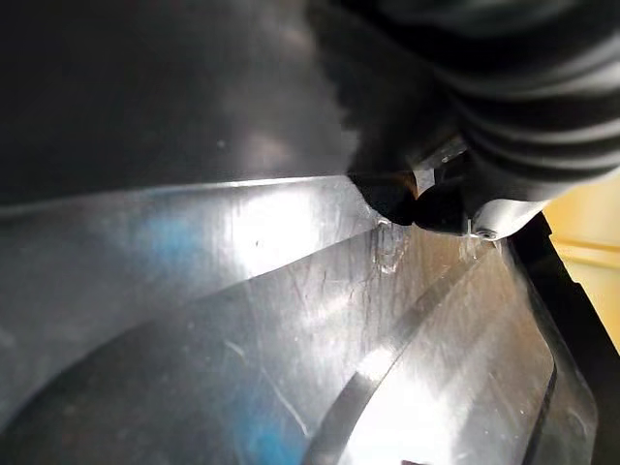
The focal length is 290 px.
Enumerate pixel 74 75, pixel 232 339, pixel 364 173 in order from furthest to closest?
pixel 364 173, pixel 232 339, pixel 74 75

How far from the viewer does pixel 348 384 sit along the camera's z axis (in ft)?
0.267

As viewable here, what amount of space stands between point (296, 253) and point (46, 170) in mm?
45

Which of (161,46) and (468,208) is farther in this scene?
(468,208)

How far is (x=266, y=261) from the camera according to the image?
0.063 meters

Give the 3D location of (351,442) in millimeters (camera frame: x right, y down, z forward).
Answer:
(8, 52, 76)

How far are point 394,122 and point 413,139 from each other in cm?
1.3

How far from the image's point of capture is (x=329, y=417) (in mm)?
73

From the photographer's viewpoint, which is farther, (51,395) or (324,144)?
(324,144)

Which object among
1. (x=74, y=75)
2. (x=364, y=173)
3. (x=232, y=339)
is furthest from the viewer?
(x=364, y=173)

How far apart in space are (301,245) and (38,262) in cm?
4.6

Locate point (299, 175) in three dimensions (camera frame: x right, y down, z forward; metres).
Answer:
(-0.004, -0.016, 0.068)

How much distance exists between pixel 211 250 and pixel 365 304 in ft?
0.166

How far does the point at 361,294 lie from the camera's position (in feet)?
0.284

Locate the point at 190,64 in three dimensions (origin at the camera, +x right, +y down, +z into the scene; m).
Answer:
(-0.014, -0.020, 0.032)

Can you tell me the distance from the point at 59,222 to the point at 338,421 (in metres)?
0.072

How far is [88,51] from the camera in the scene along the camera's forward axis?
0.027 metres

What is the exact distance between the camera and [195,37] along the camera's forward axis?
3.0 centimetres

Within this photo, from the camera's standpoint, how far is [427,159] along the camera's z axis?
0.283 feet

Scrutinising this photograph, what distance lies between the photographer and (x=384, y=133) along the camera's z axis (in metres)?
0.063

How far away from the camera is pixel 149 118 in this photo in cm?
3.7

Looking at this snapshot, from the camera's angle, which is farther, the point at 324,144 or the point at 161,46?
the point at 324,144

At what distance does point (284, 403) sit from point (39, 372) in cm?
4.2
